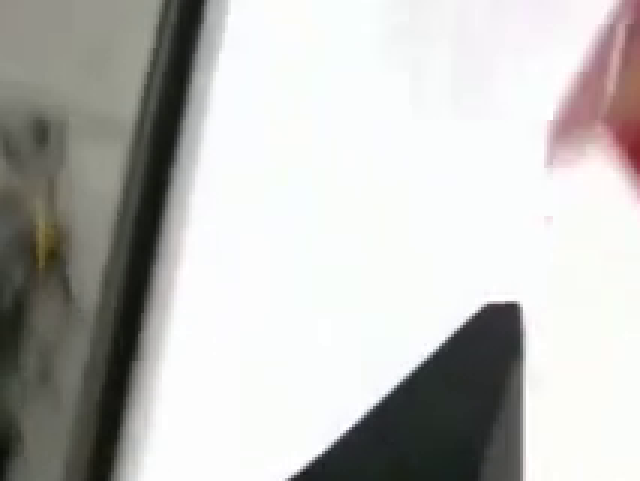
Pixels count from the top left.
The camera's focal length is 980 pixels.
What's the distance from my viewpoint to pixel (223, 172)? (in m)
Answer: In this image, the depth of pixel (223, 172) is roughly 0.500m.
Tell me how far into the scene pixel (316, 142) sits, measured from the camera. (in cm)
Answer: Seen from the camera, pixel (316, 142) lies at a depth of 44.6cm.
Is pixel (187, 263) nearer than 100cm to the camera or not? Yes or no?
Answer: Yes
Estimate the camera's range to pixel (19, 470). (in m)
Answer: Along the camera's viewing axis, pixel (19, 470) is 2.649m out.
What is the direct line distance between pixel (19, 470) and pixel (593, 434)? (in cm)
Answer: The straight-line distance between pixel (19, 470) and pixel (593, 434) is 254.6cm.
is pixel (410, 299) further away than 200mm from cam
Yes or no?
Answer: Yes
